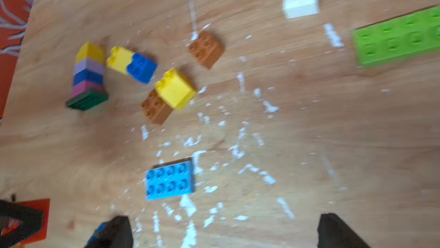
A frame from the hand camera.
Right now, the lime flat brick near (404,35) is 201 millimeters from the gripper tips.
